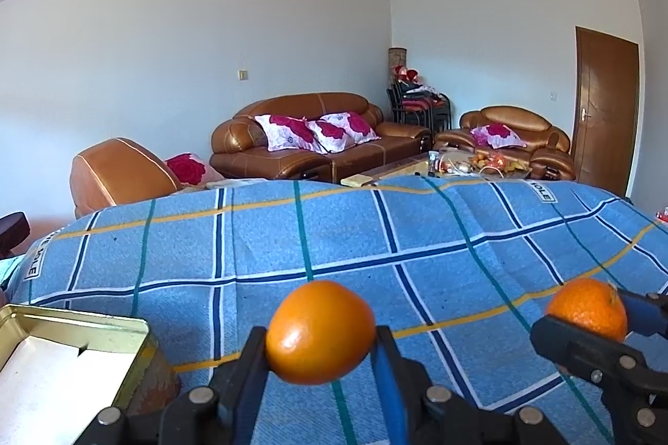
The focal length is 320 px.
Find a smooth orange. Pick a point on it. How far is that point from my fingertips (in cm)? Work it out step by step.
Where the fingertips would meet: at (319, 337), depth ≈ 13.1 cm
Smooth orange: at (320, 331), depth ≈ 9.7 cm
Forward = object depth - fingertip depth = 9.7 - 13.1 = -3.4 cm
Right of the fingertips ≈ 0.0 cm
Down from the fingertips ≈ -1.1 cm
Straight-line distance = √(forward² + right² + down²) = √((-3.4)² + 0.0² + (-1.1)²) = 3.6 cm
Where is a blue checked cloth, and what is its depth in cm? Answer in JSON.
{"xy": [433, 232], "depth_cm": 28.5}
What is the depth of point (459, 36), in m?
3.049
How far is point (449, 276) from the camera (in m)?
0.263
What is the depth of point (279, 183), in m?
0.320
